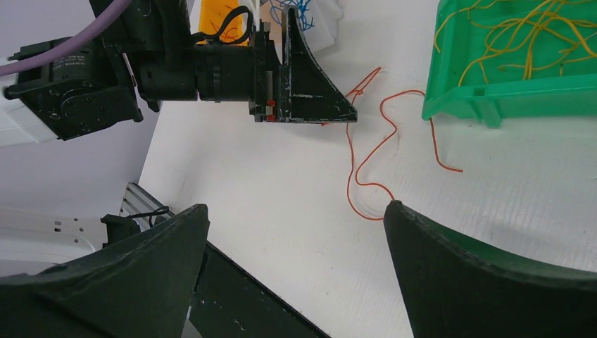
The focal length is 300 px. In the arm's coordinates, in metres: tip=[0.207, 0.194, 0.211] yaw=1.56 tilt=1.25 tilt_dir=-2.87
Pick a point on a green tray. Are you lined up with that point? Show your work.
Green tray: at (550, 95)
Going straight down, the gripper lands at: (427, 229)
Offset right in the picture ≈ 0.108 m
Offset up in the picture ≈ 0.076 m
Picture right, in the arm's axes = (cos(yaw), sin(yaw)) = (cos(1.56), sin(1.56)) = (0.011, 1.000)
Picture up, in the arm's axes = (-sin(yaw), cos(yaw)) = (-1.000, 0.011)
Move = offset right · picture right + offset up · picture up = 0.108 · (0.011, 1.000) + 0.076 · (-1.000, 0.011) = (-0.075, 0.109) m
Goal = tip + move = (0.207, 0.194) + (-0.075, 0.109) = (0.132, 0.303) m
Length of the move = √((-0.075)² + 0.109²) = 0.132 m
Lined up (within 0.02 m)? 0.132 ≥ 0.02, so no
